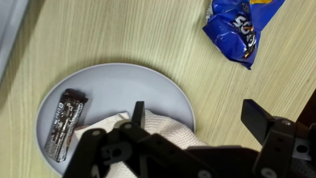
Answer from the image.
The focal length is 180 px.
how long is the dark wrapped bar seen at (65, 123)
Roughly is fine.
12 cm.

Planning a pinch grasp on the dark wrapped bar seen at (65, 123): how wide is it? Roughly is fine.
3 cm.

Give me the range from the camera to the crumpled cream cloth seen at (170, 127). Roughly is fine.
31 cm.

